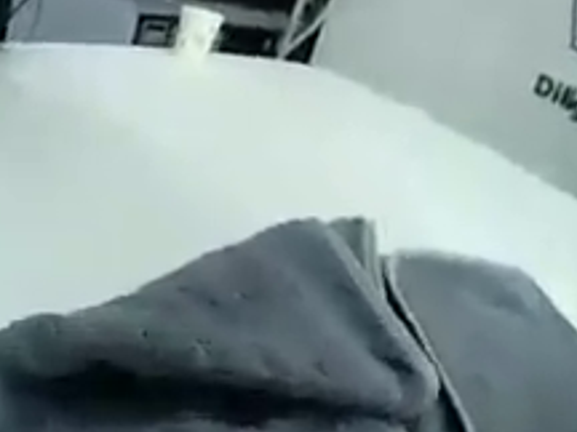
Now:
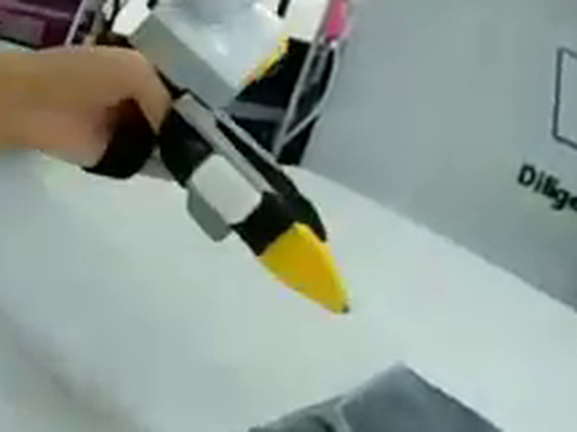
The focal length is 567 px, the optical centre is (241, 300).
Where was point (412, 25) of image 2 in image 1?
out of view
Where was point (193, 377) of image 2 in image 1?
hidden
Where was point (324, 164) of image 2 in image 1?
[333, 63]
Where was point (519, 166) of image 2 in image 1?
[535, 76]
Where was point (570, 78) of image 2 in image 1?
out of view
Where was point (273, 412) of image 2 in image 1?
hidden
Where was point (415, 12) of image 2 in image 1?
out of view
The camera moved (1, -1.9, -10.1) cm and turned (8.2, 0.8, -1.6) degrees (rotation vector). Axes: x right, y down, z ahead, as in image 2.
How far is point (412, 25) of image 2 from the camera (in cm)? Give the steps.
Same point in image 1: out of view, so can't triangulate
Estimated depth ~ 255.3 cm
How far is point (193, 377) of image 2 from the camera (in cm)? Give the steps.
Same point in image 1: hidden, so can't triangulate
Estimated depth ~ 40.9 cm
